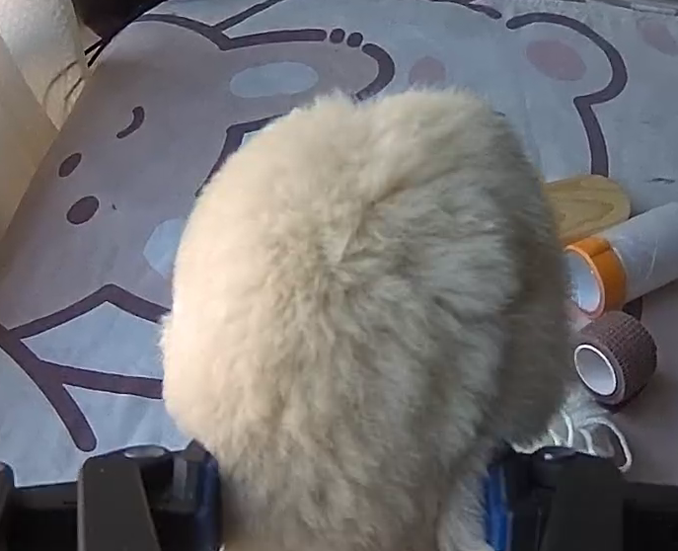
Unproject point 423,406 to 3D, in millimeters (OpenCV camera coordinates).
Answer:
(13, 20, 111)

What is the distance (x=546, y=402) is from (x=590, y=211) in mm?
326

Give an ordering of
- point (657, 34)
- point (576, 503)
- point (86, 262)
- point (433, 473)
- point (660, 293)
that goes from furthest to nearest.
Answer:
point (657, 34) → point (86, 262) → point (660, 293) → point (433, 473) → point (576, 503)

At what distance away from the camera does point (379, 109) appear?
136mm

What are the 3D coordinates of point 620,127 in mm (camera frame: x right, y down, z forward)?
(202, -105, 496)

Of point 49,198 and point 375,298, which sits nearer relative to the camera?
point 375,298

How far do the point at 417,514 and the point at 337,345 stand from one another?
0.098 ft

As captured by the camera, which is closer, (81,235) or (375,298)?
(375,298)

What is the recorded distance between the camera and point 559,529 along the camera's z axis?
0.081 m

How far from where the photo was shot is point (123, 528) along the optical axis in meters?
0.082

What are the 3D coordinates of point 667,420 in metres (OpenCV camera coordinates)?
(0.175, 0.078, 0.360)

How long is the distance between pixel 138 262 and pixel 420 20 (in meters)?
0.303

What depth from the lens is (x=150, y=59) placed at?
0.572 metres

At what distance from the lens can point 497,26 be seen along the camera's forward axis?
562mm

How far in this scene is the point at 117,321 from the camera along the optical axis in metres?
0.423

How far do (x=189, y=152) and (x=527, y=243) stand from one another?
40.9 centimetres

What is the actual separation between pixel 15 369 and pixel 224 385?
0.345 m

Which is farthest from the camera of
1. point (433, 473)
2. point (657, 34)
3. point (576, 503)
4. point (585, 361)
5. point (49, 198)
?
point (657, 34)

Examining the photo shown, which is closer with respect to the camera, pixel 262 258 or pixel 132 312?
pixel 262 258

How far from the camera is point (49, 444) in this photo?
378 mm

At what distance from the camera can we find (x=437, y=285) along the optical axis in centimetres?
11.5

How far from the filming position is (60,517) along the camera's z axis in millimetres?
91

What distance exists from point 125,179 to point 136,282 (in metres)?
0.092
